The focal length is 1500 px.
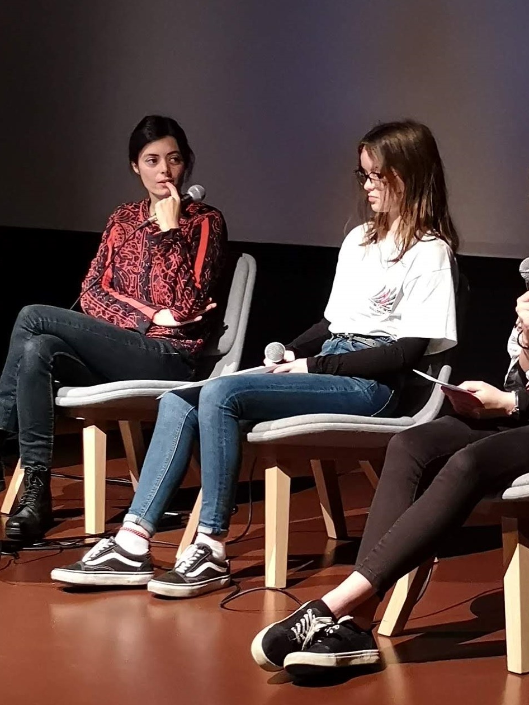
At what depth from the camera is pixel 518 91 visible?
16.5ft

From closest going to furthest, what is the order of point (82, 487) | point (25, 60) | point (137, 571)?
point (137, 571) → point (82, 487) → point (25, 60)

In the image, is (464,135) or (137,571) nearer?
(137,571)

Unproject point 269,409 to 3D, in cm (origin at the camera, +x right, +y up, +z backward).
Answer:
(1, -14, -361)

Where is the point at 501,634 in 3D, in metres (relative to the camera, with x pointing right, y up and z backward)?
(0.53, -0.63, -3.42)

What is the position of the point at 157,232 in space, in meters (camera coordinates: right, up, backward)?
(-0.31, 0.35, -4.37)

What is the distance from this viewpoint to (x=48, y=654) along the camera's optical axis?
3193 mm

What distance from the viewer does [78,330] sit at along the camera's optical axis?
4169 millimetres

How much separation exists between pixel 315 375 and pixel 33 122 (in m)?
3.23

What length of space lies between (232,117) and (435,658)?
2.95 m

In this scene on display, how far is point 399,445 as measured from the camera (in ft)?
10.6

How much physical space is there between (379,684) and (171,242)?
1682 millimetres

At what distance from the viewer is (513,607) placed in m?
3.12

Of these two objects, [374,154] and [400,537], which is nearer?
[400,537]

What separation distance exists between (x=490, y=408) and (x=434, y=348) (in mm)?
551

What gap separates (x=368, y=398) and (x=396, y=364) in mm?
110

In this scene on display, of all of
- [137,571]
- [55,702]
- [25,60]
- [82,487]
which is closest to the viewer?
[55,702]

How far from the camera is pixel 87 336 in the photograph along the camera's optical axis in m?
4.18

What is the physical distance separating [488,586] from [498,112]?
190 centimetres

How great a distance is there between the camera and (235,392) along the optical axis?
3.58 m

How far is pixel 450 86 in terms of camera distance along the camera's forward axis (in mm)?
5188

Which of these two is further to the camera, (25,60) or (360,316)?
(25,60)

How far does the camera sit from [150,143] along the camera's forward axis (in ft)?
14.2
